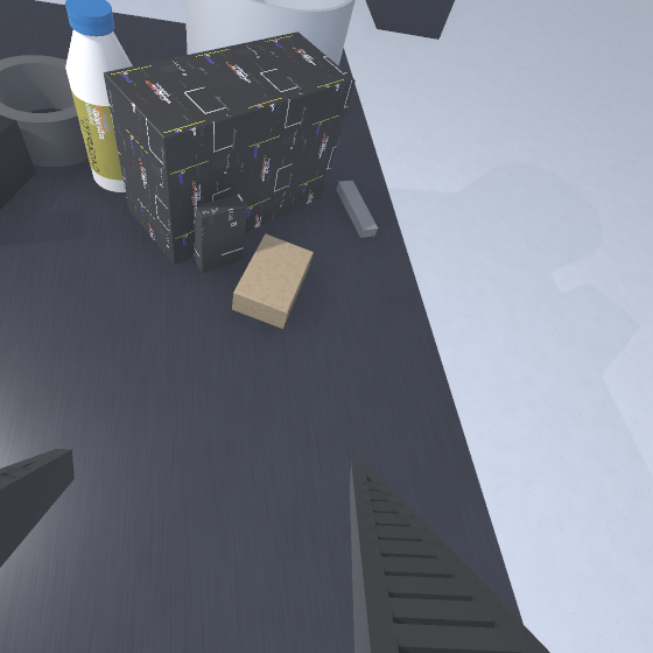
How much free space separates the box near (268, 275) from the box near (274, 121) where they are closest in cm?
2.8 cm
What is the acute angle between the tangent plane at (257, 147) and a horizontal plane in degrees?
90°
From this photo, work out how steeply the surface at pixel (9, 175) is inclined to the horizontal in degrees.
90°
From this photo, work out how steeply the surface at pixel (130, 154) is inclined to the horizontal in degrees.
90°
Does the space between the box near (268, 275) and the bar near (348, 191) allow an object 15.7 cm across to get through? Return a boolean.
false
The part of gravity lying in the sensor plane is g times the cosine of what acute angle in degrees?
56°
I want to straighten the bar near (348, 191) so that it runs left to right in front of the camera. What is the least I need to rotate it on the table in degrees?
69°
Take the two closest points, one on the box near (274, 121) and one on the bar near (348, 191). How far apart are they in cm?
2.1 cm
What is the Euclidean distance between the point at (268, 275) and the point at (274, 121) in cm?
12.2 cm
